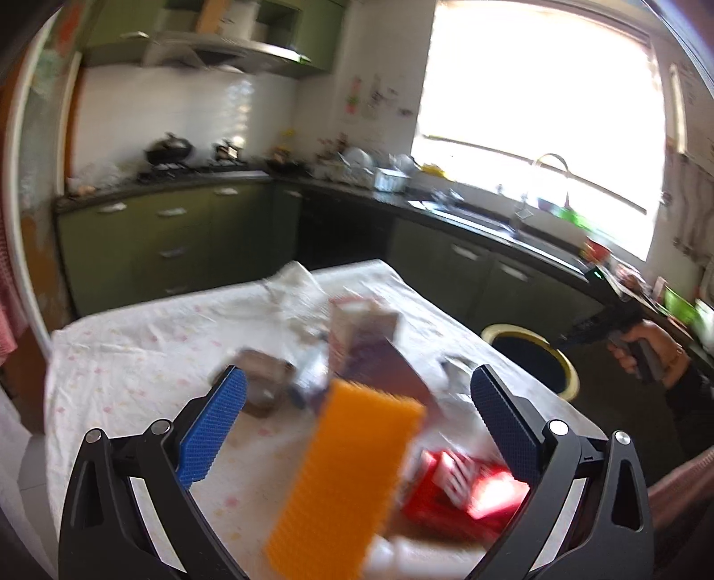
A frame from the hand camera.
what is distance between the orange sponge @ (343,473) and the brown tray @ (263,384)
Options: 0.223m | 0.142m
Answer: 0.142m
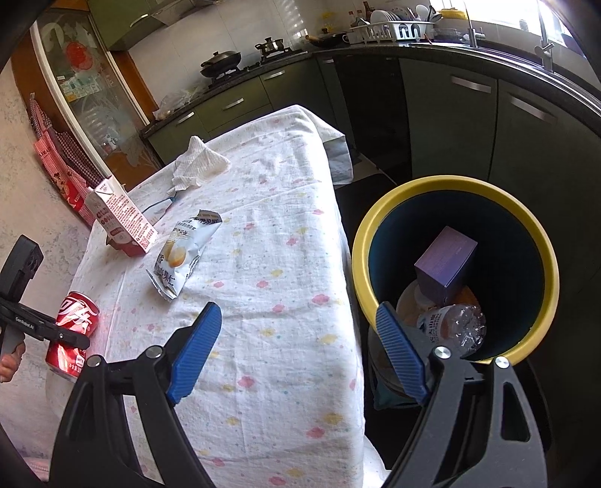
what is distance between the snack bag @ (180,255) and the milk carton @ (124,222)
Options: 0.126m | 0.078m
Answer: 0.126m
